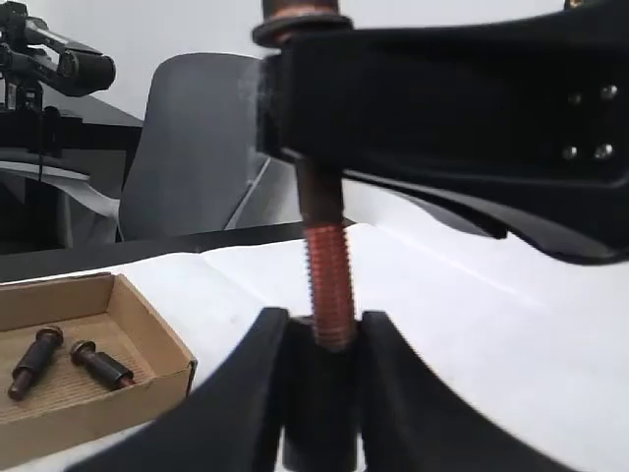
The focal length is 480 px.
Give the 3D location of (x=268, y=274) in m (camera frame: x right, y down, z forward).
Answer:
(-0.060, 0.077, 0.623)

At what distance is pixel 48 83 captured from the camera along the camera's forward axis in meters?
1.09

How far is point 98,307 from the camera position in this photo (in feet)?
1.50

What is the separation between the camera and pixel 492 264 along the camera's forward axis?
2.566ft

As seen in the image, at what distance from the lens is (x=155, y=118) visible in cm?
118.7

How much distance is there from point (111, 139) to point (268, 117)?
137.1 cm

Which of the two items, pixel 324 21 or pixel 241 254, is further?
pixel 241 254

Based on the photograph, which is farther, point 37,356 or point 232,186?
point 232,186

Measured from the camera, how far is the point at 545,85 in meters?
0.10

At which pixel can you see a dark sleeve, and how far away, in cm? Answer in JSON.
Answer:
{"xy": [314, 394], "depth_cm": 10.2}

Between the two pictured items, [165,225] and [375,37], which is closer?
[375,37]

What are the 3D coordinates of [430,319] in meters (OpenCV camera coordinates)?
(0.143, 0.129, 0.600)

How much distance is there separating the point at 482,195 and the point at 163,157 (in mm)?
1133

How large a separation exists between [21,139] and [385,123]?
4.300 ft

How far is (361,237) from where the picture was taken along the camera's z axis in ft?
2.77

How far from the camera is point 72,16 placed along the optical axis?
5.674 feet

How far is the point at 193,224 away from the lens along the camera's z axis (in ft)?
3.43

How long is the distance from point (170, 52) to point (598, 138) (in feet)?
4.59
